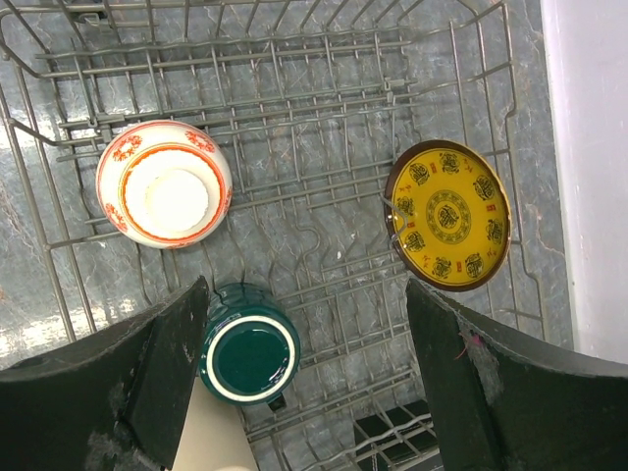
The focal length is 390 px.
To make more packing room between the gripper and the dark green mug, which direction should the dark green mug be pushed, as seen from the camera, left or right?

left

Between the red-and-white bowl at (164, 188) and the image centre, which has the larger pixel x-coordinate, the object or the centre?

the centre

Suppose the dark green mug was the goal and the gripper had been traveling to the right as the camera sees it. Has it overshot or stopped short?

overshot

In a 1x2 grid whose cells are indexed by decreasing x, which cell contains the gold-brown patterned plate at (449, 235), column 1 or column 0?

column 0

